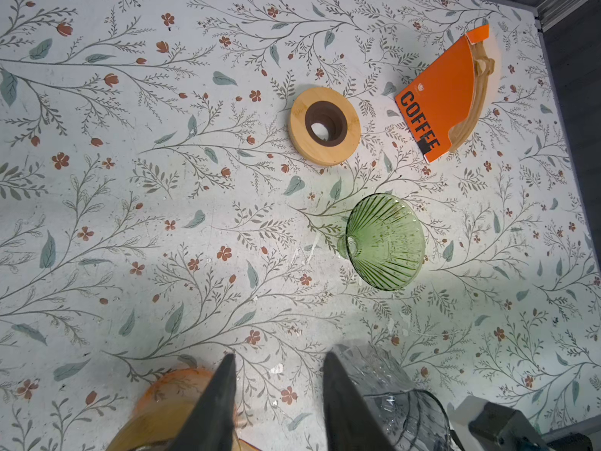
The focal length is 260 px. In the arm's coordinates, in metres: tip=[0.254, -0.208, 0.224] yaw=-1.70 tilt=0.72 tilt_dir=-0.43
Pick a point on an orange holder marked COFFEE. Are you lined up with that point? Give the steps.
Orange holder marked COFFEE: pixel (435, 107)
Spot straight below the gripper: (229, 310)
Error right in the image: about 0.268 m
Error up in the image: about 0.250 m
Image right, in the arm's axes = (cos(yaw), sin(yaw)) = (cos(-1.70), sin(-1.70)) = (-0.129, -0.992)
Image up, in the arm's axes = (-sin(yaw), cos(yaw)) = (0.992, -0.129)
Move = error right * image right + error up * image up = 0.268 * (-0.129, -0.992) + 0.250 * (0.992, -0.129) = (0.213, -0.298) m
Target = tip + move = (0.254, -0.208) + (0.213, -0.298) = (0.467, -0.506) m
Distance to move = sqrt(0.213^2 + (-0.298)^2) = 0.366 m
Lined up (within 0.02 m)? 0.366 >= 0.02, so no
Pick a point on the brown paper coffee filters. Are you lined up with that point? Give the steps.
Brown paper coffee filters: pixel (478, 90)
Spot straight below the gripper: (229, 310)
Error right in the image: about 0.295 m
Error up in the image: about 0.250 m
Image right, in the arm's axes = (cos(yaw), sin(yaw)) = (cos(-1.70), sin(-1.70)) = (-0.129, -0.992)
Image up, in the arm's axes = (-sin(yaw), cos(yaw)) = (0.992, -0.129)
Move = error right * image right + error up * image up = 0.295 * (-0.129, -0.992) + 0.250 * (0.992, -0.129) = (0.210, -0.325) m
Target = tip + move = (0.254, -0.208) + (0.210, -0.325) = (0.464, -0.533) m
Distance to move = sqrt(0.210^2 + (-0.325)^2) = 0.387 m
Lined up (within 0.02 m)? 0.387 >= 0.02, so no
